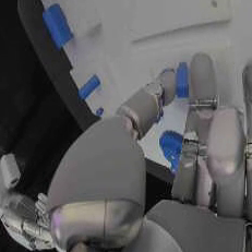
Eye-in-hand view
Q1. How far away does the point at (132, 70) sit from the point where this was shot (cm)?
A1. 18.6

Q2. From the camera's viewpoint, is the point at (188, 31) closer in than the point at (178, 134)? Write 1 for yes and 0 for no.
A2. 1

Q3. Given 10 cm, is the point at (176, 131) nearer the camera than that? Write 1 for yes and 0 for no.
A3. 0

